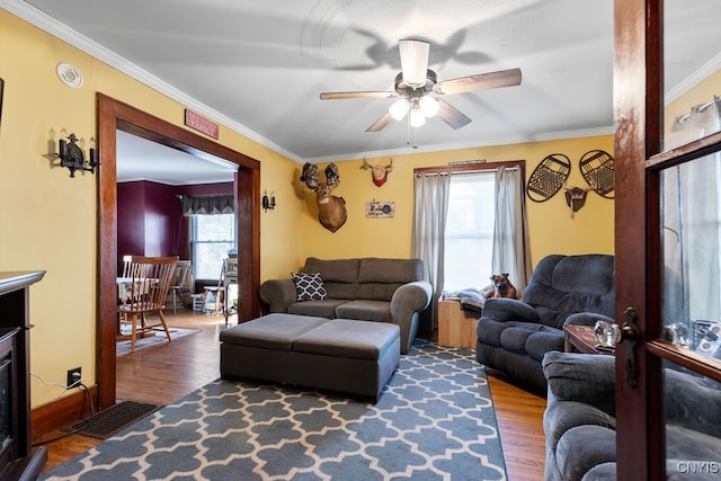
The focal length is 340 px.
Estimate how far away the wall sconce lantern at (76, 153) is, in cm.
208.0
